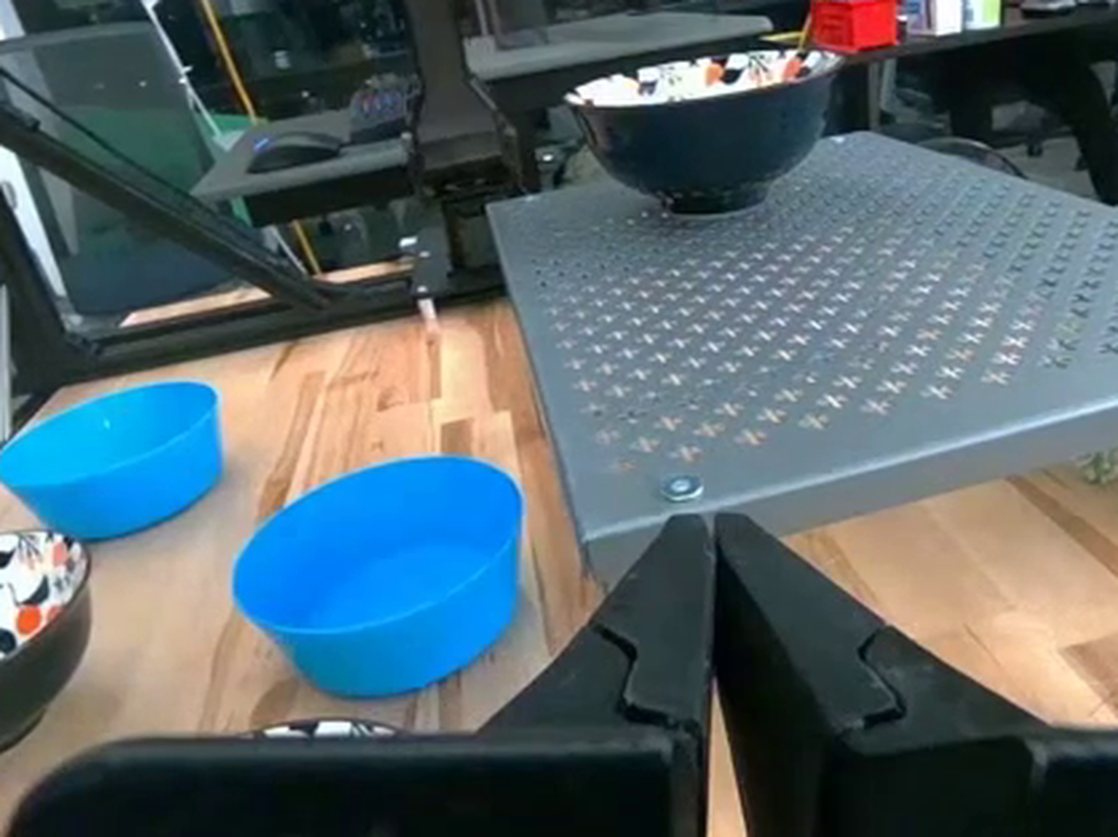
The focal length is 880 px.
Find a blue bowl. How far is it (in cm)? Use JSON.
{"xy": [378, 570], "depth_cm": 41.0}
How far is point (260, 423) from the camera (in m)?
0.60
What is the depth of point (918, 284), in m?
0.28
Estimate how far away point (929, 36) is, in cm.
249.2
